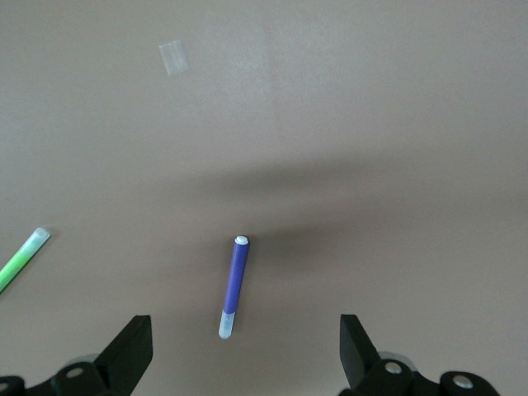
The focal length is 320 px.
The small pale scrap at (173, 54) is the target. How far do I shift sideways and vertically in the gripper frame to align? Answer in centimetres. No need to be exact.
8 centimetres left, then 20 centimetres up.

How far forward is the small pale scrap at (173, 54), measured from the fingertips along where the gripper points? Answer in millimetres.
About 174 millimetres.

